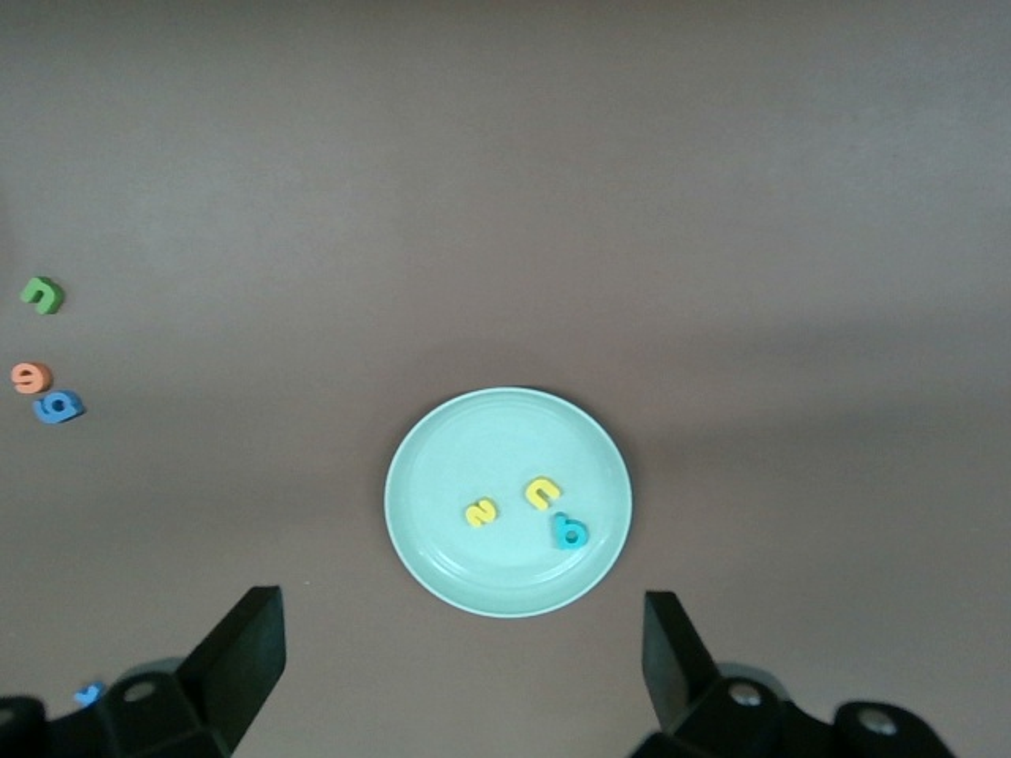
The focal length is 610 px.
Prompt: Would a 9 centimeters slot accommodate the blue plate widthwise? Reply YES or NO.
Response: NO.

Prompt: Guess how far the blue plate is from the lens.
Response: About 52.1 centimeters from the camera.

